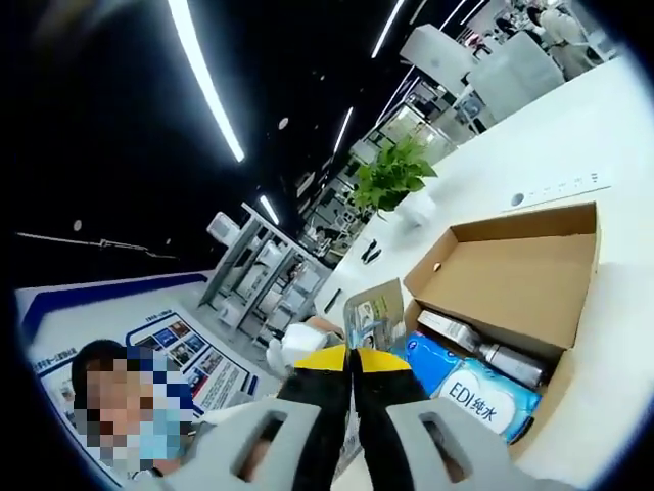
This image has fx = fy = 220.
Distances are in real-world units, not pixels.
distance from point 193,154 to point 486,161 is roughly 2780 millimeters
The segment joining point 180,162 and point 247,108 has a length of 1051 millimeters.
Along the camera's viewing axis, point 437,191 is 675 millimeters out.
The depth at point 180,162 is 1808 millimeters.
